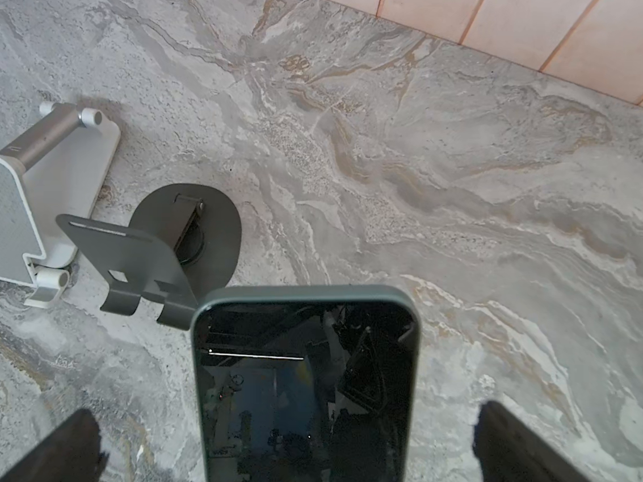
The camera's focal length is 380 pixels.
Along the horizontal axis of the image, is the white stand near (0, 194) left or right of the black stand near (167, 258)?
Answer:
left
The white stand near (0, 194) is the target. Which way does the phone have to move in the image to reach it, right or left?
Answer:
left
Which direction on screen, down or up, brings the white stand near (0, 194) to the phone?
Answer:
down
